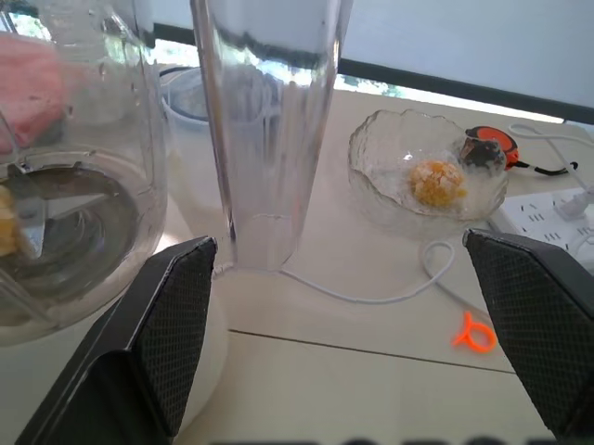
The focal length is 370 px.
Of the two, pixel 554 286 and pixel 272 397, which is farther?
pixel 272 397

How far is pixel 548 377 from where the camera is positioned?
0.226 feet

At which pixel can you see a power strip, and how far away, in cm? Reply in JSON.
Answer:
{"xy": [548, 223], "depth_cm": 37.6}

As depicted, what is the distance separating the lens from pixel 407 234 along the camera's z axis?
1.246 ft

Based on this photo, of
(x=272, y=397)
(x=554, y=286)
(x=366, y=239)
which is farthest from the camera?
(x=366, y=239)

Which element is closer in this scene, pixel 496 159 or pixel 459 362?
pixel 459 362

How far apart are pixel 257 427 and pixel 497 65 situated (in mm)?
703

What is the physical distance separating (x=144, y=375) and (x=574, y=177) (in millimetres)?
547

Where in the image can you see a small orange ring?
(473, 332)

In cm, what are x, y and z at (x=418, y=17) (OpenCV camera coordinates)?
(21.1, -34.8, 61.7)

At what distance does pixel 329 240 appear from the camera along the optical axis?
362 mm

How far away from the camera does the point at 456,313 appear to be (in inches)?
12.85

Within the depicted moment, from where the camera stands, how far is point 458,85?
0.691 m

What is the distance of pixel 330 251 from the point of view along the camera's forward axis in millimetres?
353

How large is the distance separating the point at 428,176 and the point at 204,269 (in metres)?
0.358

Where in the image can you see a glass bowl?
(427, 177)

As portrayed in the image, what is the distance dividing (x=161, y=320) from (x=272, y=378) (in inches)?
8.88

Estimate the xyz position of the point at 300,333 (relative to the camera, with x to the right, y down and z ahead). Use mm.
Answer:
(5, 91, 296)

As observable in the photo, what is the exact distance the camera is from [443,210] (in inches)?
15.44

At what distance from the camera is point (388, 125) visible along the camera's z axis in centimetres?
45.6
